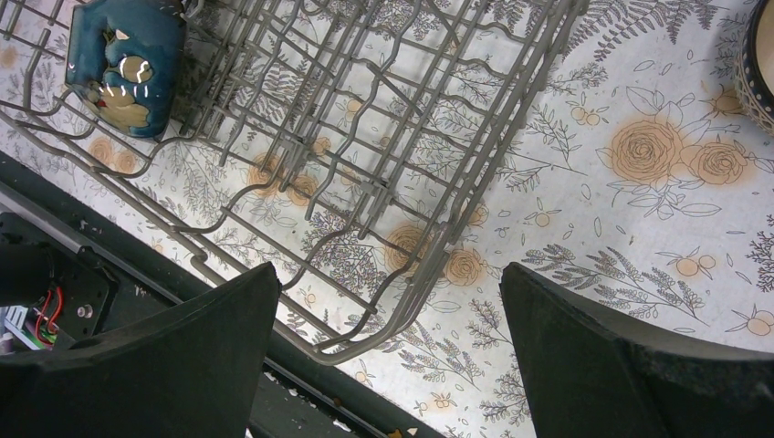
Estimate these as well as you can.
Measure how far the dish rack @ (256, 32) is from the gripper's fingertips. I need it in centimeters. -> 30.8 centimeters away.
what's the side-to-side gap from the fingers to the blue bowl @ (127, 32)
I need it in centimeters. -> Estimate: 19.0 centimeters to the left.
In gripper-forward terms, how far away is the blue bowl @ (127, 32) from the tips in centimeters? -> Roughly 20.5 centimeters.
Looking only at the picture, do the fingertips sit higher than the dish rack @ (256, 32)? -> No.
